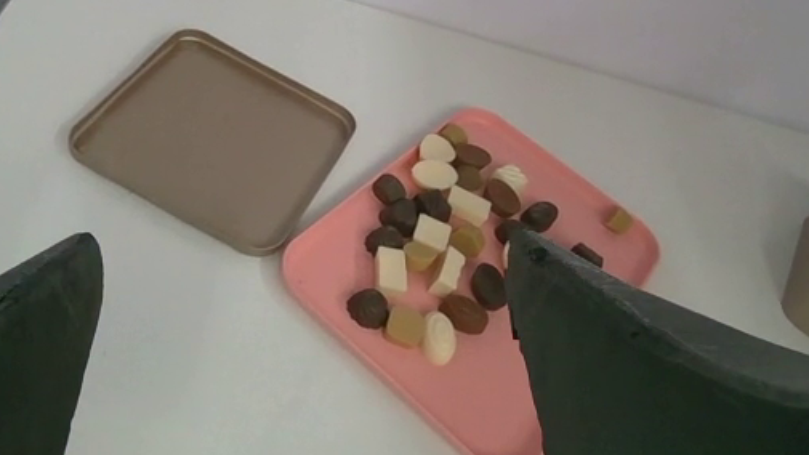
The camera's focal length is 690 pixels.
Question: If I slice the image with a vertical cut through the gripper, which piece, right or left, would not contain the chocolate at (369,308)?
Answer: left

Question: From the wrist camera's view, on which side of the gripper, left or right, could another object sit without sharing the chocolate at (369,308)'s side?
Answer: left

